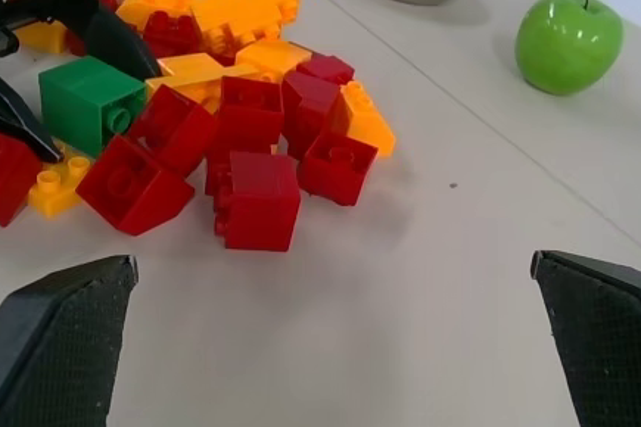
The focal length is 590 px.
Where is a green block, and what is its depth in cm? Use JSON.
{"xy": [92, 103], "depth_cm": 25.2}
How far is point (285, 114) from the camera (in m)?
0.31
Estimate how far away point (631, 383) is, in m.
0.07
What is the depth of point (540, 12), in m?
0.44
